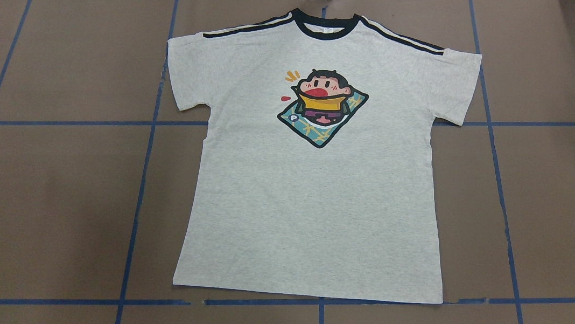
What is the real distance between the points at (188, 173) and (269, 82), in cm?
29.4
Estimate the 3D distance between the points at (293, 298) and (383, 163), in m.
0.35
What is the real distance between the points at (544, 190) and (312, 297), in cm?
56.8
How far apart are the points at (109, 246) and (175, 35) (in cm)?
54.9
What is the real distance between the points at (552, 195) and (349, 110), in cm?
50.0
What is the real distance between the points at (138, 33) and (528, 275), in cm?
110.1
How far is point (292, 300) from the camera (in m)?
0.76
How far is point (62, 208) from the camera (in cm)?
82.1
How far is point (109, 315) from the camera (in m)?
0.74
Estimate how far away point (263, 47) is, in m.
0.97
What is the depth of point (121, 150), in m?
0.87
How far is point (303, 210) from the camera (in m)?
0.82
